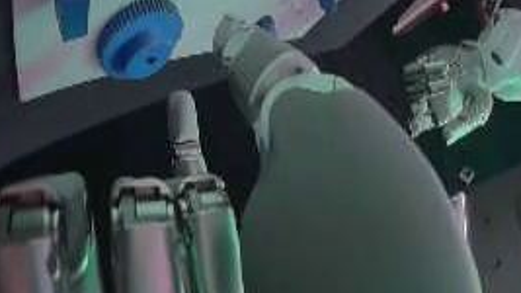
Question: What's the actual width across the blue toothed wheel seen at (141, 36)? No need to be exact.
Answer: 56 millimetres

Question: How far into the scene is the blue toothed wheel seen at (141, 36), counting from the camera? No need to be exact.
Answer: 148 millimetres

